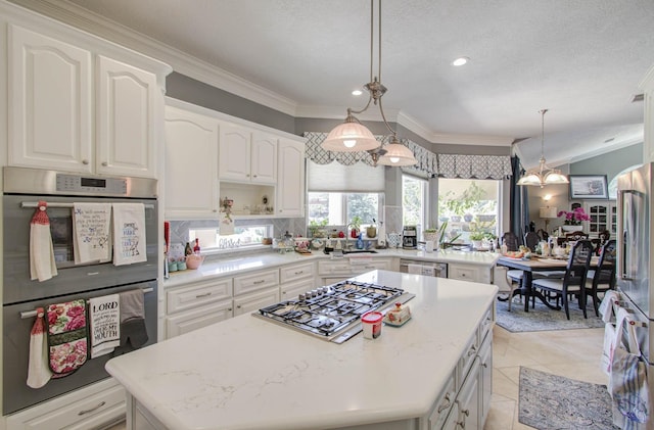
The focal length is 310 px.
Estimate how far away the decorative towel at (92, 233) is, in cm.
176.5
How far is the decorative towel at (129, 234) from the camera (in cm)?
192.9
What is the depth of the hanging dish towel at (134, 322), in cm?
193.3
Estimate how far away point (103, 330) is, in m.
1.806
